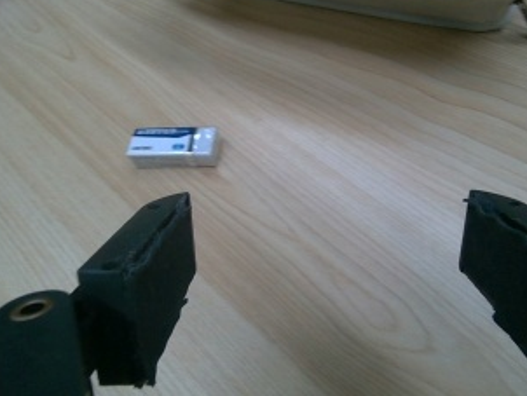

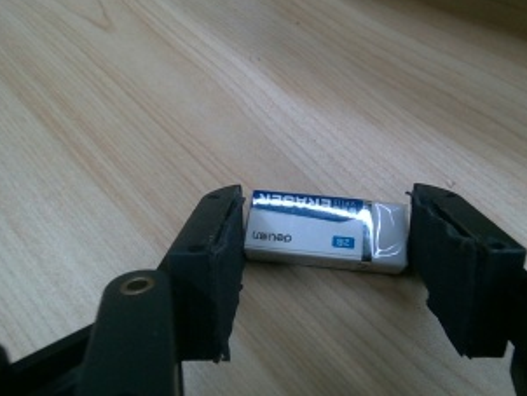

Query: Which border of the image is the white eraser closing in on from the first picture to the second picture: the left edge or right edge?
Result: right edge
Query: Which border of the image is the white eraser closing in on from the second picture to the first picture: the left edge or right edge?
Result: left edge
